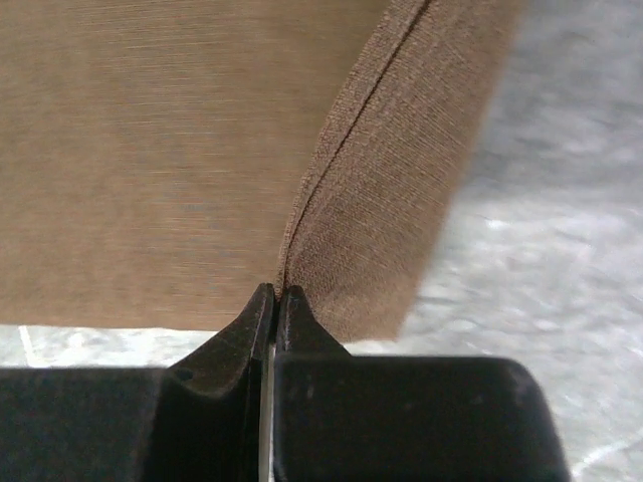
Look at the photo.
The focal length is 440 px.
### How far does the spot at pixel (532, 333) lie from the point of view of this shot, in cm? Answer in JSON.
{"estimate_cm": 22.3}

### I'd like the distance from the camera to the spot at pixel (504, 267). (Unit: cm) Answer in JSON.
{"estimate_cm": 21.1}

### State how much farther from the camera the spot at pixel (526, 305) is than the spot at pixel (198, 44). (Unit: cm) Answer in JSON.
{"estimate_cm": 3.1}

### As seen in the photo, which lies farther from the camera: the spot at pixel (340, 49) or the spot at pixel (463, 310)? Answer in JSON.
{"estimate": "spot at pixel (463, 310)"}

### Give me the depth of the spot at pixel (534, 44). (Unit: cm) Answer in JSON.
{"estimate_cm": 17.4}

